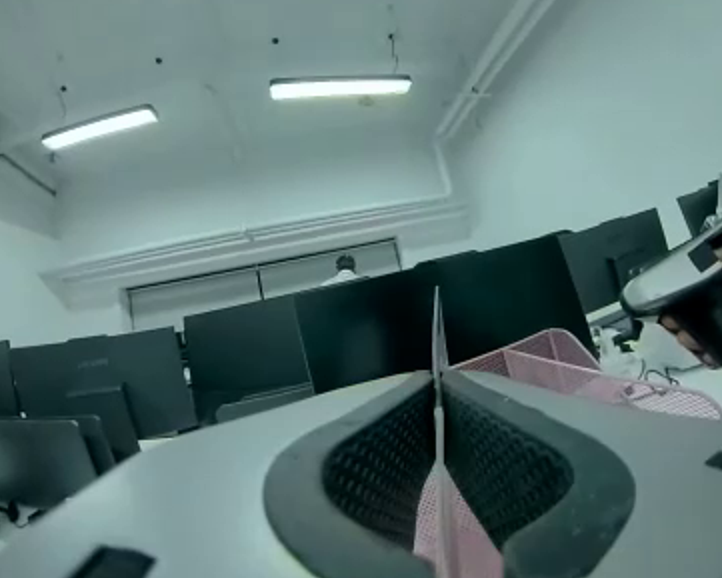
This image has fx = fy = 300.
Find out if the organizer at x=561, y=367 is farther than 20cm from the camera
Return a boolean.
True
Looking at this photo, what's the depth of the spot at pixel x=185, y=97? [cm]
I'd say 241cm.
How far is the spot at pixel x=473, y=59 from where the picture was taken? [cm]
240cm from the camera.
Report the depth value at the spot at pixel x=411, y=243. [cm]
Close to 364cm.
